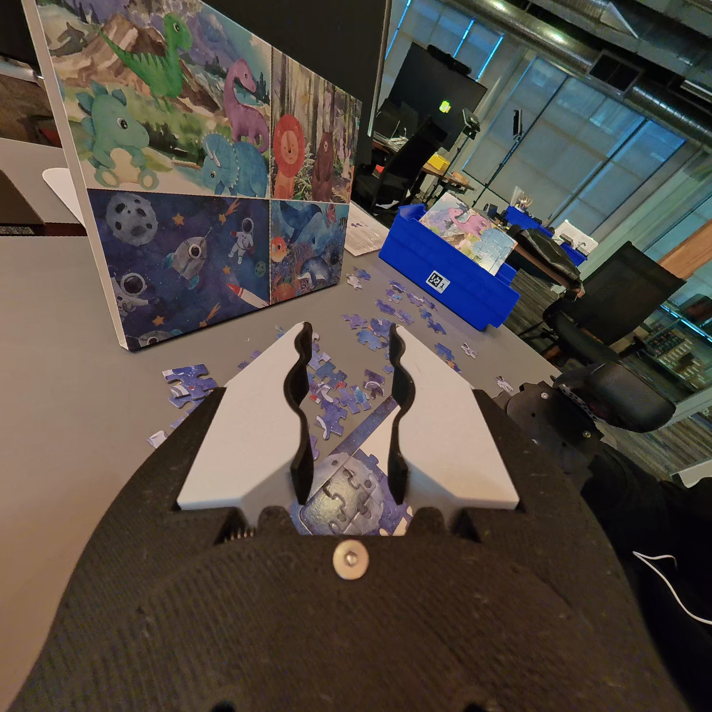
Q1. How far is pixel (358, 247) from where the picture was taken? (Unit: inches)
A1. Maybe 24 inches.

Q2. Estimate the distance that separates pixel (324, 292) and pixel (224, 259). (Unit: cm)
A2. About 18 centimetres, straight-line.

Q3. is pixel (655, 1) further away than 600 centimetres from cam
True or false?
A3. False

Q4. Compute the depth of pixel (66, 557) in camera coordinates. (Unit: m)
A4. About 0.14 metres.

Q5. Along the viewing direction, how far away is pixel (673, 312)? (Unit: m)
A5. Its depth is about 4.78 metres.

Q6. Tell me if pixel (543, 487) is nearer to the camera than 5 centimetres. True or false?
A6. False

